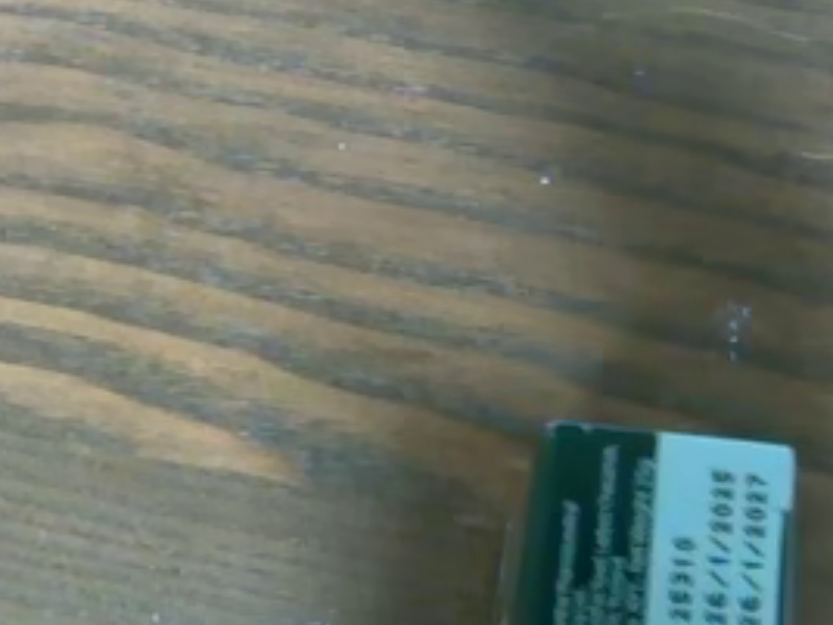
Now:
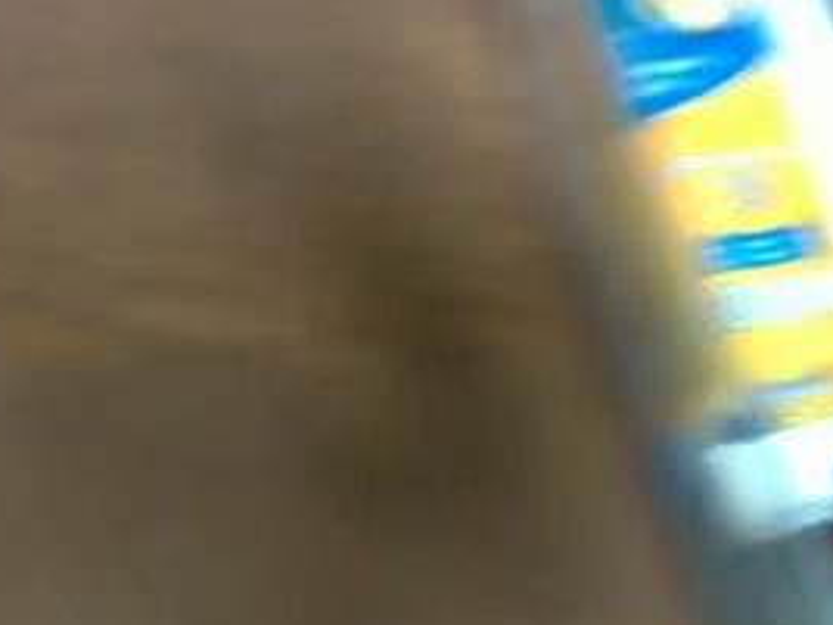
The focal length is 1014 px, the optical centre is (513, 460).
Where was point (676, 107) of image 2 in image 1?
out of view
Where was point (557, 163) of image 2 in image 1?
out of view
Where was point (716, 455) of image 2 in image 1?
out of view
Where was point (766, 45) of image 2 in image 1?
out of view
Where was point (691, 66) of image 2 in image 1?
out of view
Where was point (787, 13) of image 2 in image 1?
out of view
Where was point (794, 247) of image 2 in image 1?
out of view
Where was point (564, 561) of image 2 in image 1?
out of view
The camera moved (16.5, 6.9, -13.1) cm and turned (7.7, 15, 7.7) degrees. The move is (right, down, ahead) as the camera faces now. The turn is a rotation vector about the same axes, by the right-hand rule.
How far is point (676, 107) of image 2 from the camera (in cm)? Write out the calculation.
Same point in image 1: out of view, so can't triangulate
Estimated depth ~ 27.0 cm
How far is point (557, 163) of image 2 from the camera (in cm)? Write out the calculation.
Same point in image 1: out of view, so can't triangulate
Estimated depth ~ 33.7 cm
